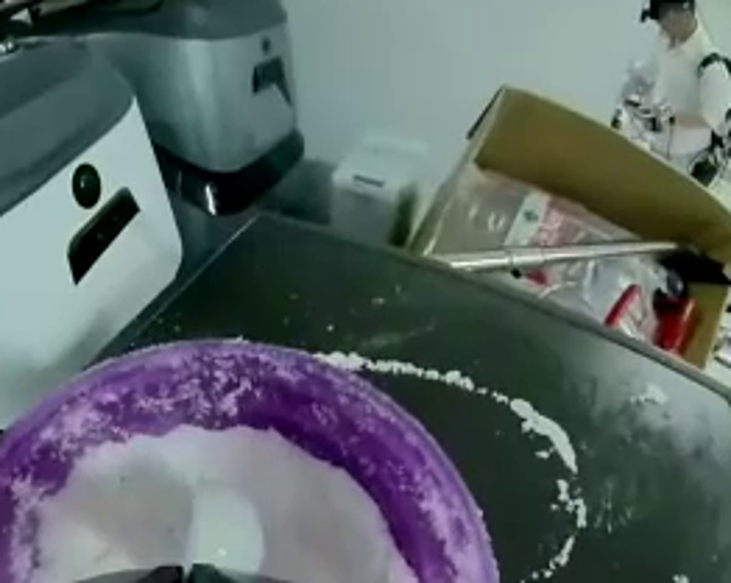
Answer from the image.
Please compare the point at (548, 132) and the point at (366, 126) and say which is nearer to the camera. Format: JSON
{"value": "point at (548, 132)"}
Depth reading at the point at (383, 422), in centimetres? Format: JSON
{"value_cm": 14.0}
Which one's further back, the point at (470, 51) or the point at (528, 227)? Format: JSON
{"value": "point at (470, 51)"}
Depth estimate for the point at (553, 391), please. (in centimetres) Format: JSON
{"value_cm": 37.1}
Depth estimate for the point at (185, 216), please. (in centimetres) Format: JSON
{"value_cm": 87.4}
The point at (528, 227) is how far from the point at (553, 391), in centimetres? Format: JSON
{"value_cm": 53.0}
